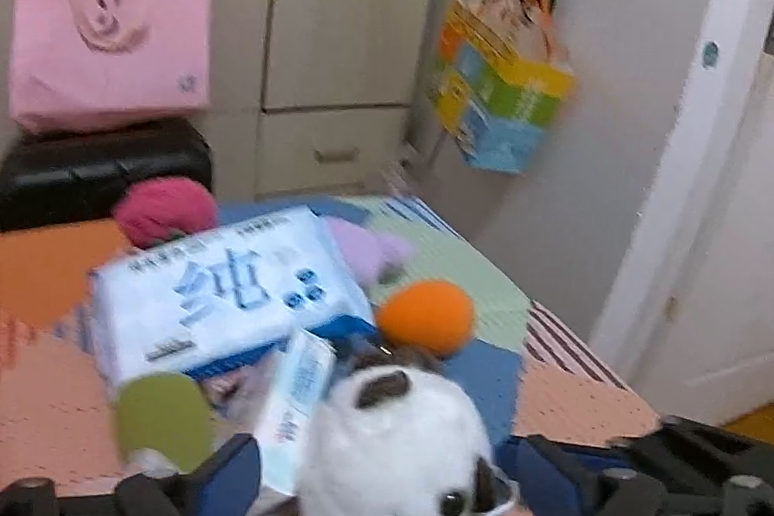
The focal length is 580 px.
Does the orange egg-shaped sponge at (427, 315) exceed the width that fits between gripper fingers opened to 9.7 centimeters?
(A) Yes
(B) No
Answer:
B
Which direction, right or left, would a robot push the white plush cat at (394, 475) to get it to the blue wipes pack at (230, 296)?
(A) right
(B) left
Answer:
B
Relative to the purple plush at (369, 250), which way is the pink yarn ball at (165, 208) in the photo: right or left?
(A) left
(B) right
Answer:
A
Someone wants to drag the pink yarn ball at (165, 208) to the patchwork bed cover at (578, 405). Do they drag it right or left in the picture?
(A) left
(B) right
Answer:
B
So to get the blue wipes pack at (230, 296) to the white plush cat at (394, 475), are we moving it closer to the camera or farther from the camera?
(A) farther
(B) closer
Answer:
B
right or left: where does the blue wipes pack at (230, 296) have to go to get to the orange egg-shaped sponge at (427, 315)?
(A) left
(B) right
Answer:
B
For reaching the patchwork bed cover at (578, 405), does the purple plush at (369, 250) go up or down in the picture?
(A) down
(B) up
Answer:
A
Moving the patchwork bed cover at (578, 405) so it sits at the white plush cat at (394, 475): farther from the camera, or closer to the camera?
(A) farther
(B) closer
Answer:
B
